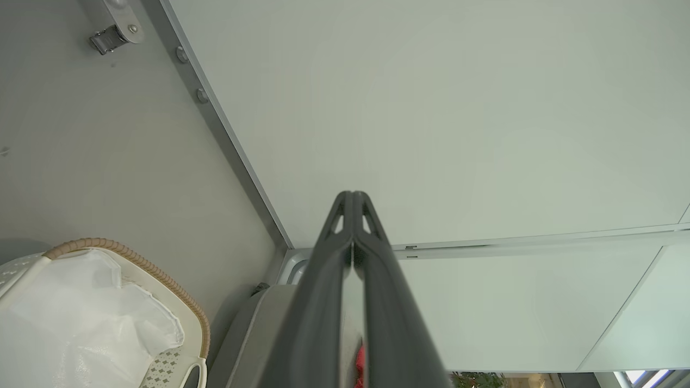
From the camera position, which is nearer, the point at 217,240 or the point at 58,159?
the point at 58,159

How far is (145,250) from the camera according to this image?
0.496 metres

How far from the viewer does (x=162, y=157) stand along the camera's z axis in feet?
1.790

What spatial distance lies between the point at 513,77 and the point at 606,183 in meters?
0.366

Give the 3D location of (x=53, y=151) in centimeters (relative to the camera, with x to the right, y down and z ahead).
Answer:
(-43.5, -6.3, 36.8)

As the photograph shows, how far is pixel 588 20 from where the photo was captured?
0.418m

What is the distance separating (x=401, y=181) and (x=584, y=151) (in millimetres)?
404

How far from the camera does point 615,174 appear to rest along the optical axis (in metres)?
0.579

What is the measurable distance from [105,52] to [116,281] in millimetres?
373

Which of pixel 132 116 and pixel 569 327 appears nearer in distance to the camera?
pixel 132 116

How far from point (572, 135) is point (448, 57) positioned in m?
0.319

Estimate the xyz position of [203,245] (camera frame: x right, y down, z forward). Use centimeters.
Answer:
(-34.0, 12.3, 63.4)

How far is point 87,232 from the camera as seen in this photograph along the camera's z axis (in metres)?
0.406

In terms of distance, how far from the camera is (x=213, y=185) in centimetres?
68.5

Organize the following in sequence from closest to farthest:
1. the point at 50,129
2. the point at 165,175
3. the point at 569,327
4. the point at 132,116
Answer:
the point at 50,129
the point at 132,116
the point at 165,175
the point at 569,327

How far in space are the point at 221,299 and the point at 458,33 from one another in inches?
31.26

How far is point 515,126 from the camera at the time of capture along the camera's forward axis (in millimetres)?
554

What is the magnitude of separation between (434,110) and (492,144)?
0.155 m

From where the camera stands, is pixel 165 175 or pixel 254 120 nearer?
pixel 165 175

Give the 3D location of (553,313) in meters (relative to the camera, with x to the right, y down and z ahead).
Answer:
(0.748, 0.431, 0.936)

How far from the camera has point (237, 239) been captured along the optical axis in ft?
2.495

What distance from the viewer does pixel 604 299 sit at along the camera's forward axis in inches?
33.62

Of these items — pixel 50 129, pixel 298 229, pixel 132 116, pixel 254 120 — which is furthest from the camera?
pixel 298 229
